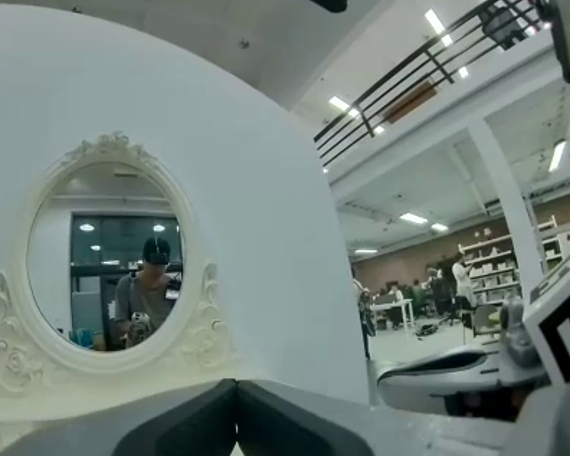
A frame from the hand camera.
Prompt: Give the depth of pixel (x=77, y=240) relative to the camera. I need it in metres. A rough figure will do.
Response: 0.43

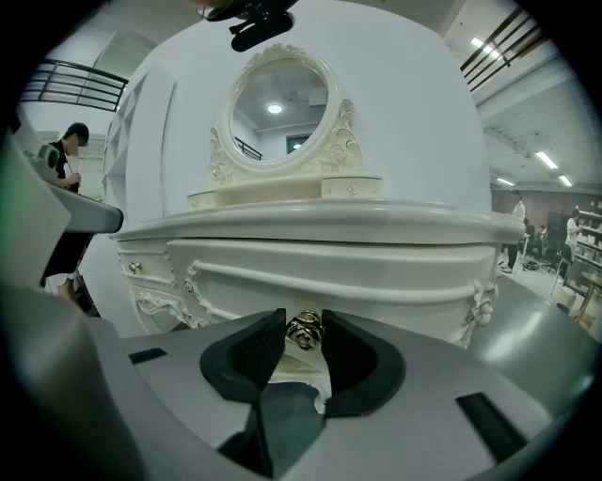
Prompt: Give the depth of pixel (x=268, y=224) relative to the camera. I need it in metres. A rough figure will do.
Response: 0.12

